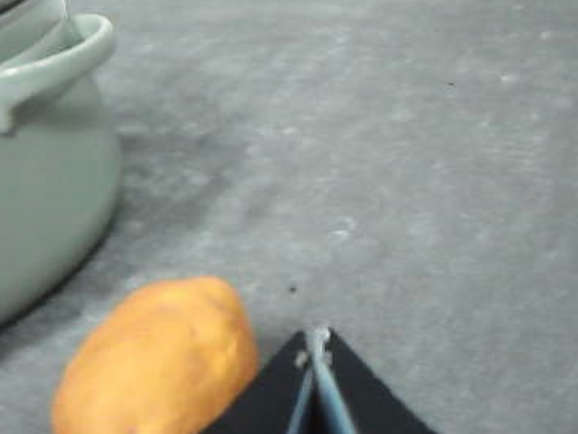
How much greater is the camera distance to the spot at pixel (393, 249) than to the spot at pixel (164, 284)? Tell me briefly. by 8.2 centimetres
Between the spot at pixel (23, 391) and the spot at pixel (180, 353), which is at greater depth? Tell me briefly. That would be the spot at pixel (23, 391).
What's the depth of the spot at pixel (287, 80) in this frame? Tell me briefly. Looks like 55.7 centimetres.
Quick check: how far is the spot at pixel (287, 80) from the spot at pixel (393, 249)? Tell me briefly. About 23.8 centimetres apart.
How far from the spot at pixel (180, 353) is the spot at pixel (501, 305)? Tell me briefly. About 14.7 centimetres, straight-line.
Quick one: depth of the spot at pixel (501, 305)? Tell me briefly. The spot at pixel (501, 305) sits about 31.3 centimetres away.
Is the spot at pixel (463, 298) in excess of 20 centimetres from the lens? yes
